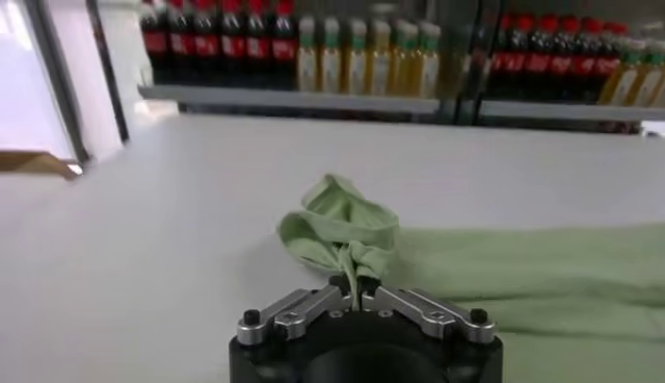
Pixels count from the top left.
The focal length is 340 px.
In this image, the depth of the point at <102, 241> is roughly 11.0 in.
From the lens, the point at <551, 129> is about 51.4 in away.
The z-distance from the camera to the point at <585, 259> is 11.5 in.
From the viewpoint of this photo, the point at <590, 106> is 41.4 in away.
The estimated depth of the point at <269, 19> from the camera is 37.2 in.
The z-distance from the camera to the point at <371, 145> is 19.5 in.
Taking depth into account, the point at <603, 205> and the point at <371, 145> are 11.2 in apart.
The distance of the point at <590, 106> from the point at <585, 259> is about 39.9 in.
